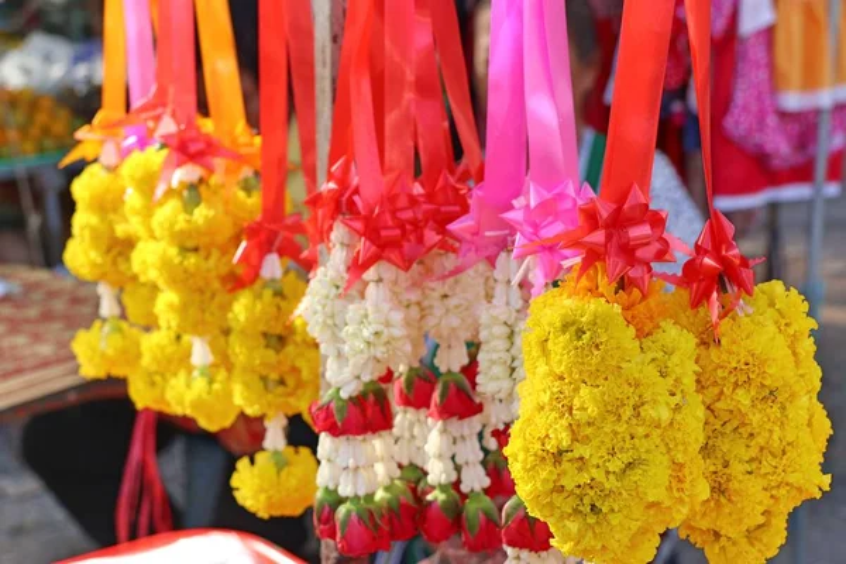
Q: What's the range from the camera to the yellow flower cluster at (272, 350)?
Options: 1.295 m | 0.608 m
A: 1.295 m
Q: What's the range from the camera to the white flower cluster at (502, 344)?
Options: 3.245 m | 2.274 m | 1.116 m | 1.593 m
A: 1.116 m
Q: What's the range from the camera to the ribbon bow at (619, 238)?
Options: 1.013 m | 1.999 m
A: 1.013 m
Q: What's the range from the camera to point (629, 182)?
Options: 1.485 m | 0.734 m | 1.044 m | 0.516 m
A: 1.044 m
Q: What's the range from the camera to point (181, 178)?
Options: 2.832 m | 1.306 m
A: 1.306 m
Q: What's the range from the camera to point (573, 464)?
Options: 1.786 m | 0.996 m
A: 0.996 m
